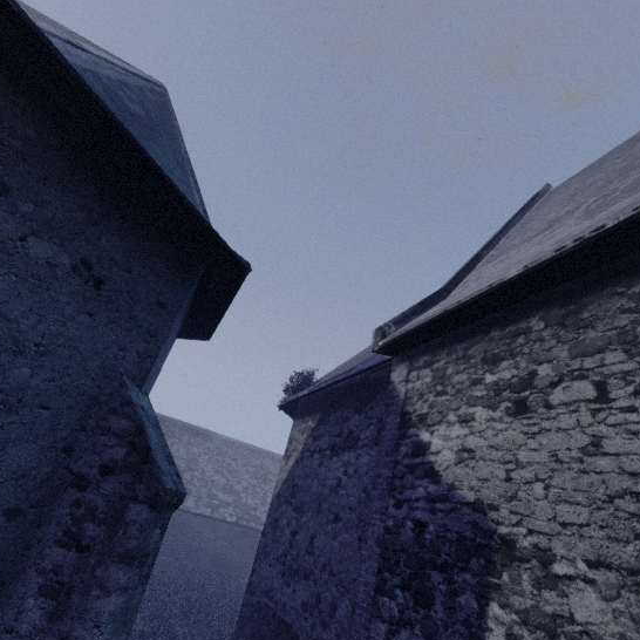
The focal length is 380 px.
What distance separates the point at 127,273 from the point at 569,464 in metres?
5.09

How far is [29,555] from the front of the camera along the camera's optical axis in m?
3.70

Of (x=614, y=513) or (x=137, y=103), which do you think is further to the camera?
(x=137, y=103)

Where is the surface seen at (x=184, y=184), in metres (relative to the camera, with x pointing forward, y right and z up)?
(6.12, -2.22, 2.22)

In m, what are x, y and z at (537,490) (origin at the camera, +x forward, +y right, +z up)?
(3.26, 1.88, -1.47)

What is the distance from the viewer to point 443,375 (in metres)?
5.02

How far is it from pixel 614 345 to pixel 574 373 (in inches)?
15.5

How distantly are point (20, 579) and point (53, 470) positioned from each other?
3.19 feet

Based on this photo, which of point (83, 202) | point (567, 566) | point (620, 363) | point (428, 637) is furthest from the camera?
point (83, 202)

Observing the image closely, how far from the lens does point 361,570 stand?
4.90 meters

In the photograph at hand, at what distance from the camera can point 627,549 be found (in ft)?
8.36

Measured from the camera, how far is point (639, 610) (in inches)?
93.5

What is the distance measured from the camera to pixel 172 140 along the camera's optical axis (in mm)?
6874

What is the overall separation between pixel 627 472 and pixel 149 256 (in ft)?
17.8

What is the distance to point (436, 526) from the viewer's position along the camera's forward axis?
4.08 m

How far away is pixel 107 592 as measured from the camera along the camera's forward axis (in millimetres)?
3578

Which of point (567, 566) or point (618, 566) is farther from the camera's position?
point (567, 566)

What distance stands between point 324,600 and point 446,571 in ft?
12.5

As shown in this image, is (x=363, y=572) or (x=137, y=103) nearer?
(x=363, y=572)

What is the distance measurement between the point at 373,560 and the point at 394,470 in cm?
111

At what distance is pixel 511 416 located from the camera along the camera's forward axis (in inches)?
150

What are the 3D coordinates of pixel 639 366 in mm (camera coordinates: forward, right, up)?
(2941, 2494, -360)

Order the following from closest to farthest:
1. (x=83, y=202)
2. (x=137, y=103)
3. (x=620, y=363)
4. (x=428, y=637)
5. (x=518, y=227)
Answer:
(x=620, y=363) < (x=428, y=637) < (x=83, y=202) < (x=137, y=103) < (x=518, y=227)
